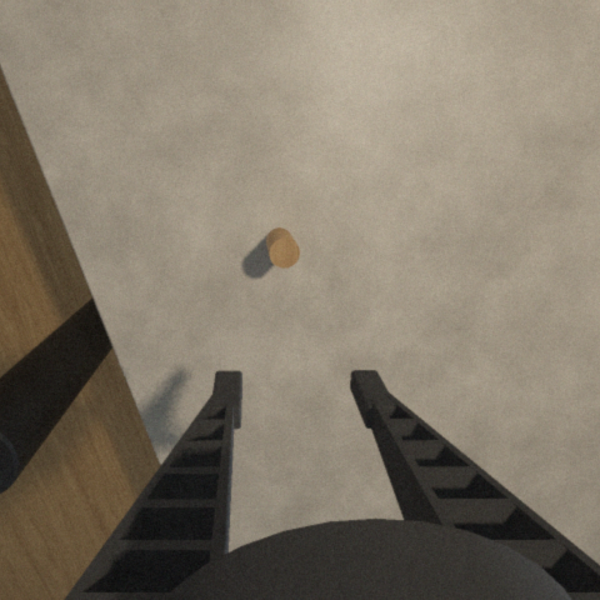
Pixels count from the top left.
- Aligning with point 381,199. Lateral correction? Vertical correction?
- 9.9cm to the right; 3.3cm up
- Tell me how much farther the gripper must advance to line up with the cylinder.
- 19.3cm
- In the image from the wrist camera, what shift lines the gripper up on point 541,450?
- 28.9cm to the right; 22.3cm down
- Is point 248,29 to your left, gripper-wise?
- yes
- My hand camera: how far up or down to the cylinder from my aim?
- 0.4cm up
